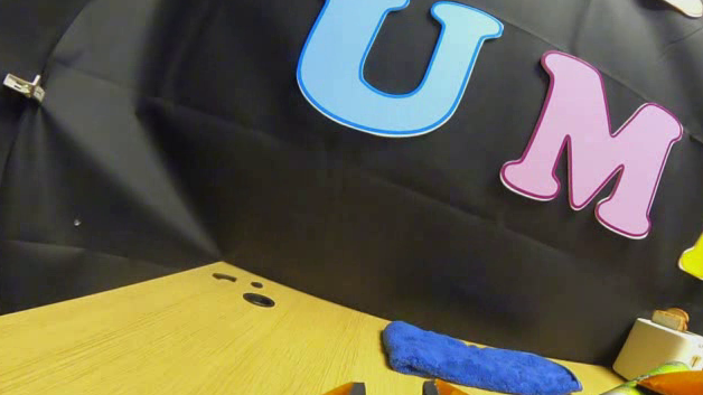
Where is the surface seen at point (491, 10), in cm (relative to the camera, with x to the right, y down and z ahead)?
(25.3, -41.8, 56.6)

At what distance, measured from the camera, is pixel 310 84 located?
0.595m

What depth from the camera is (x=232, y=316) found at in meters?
0.467

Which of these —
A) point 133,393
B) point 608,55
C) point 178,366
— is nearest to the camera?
point 133,393

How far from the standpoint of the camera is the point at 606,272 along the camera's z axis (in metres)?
0.560

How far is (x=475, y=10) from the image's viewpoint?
567 mm

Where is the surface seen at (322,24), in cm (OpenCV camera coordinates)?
(-6.1, -36.0, 58.5)

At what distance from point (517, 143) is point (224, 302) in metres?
0.574

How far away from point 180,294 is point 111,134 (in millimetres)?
364

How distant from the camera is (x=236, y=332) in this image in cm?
41.3

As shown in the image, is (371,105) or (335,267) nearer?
(371,105)

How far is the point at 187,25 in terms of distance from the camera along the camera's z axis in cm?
58.8

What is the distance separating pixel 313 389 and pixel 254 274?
409 millimetres

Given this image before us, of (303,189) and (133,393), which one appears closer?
(133,393)

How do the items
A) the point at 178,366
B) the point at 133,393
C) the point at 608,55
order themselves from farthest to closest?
the point at 608,55 → the point at 178,366 → the point at 133,393

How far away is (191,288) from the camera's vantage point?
0.518 metres

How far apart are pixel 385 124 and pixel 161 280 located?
468mm

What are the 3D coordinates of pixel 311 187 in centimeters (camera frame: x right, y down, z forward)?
(-7.1, -2.1, 63.6)

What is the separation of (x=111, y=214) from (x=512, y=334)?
2.698 feet

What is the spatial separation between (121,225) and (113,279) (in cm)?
12.1

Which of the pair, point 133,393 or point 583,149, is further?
point 583,149

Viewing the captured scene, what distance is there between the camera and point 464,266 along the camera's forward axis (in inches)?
24.02

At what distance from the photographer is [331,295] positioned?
0.668m
